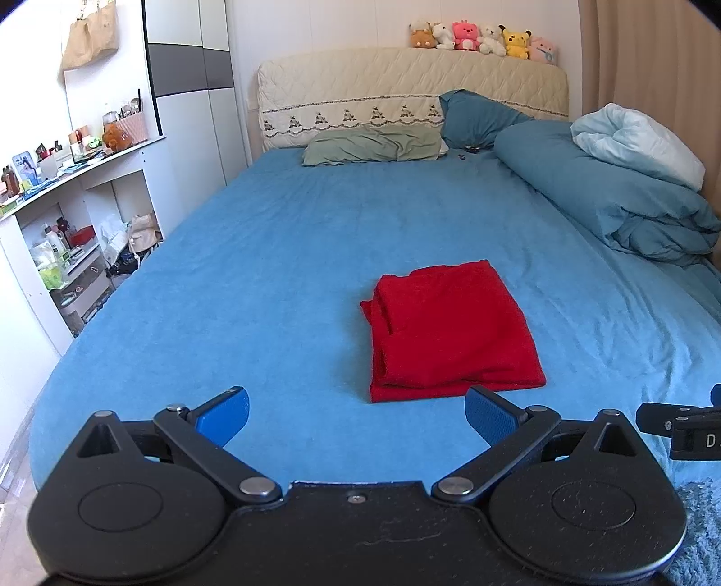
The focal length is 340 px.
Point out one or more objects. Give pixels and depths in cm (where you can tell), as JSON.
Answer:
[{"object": "rolled blue duvet", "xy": [608, 199], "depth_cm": 61.1}, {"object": "bed", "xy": [280, 270], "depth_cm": 64.6}, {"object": "headboard", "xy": [405, 84], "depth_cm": 145.7}, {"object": "pale blanket", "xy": [636, 145]}, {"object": "red garment", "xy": [449, 328], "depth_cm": 43.7}]

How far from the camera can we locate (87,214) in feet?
3.097

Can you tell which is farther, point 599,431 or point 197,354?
point 197,354

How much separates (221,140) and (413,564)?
5.983 ft

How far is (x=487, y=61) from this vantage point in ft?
4.436

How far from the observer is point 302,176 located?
3.950ft

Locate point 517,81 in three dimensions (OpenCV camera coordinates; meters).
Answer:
(0.872, -1.272, 1.383)

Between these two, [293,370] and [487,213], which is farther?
[487,213]

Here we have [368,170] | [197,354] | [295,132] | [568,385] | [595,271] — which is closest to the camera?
[568,385]

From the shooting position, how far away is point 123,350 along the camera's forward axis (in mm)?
476

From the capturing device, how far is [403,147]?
4.322ft

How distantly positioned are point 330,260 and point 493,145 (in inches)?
49.49

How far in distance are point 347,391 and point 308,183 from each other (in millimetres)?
920

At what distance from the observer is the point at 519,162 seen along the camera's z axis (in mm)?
1031

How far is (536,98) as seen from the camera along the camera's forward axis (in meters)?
1.415

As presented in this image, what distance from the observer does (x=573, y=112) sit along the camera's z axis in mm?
1376

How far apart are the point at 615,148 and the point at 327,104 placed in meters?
1.416

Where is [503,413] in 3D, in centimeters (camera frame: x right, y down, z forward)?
(4.8, 3.5, 10.2)
